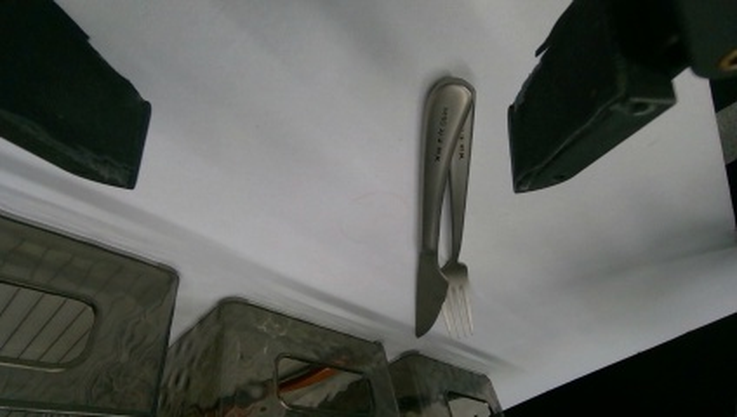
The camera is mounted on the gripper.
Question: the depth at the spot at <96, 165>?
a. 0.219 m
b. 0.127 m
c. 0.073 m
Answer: c

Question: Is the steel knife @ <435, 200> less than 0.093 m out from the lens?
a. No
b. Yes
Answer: a

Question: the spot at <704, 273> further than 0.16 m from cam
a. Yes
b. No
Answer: a

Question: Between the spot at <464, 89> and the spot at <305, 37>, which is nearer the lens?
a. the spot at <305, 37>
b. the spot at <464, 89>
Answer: a

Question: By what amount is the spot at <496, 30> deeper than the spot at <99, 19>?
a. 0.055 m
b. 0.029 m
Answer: b

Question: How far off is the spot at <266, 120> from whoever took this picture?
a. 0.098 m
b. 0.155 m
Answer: b

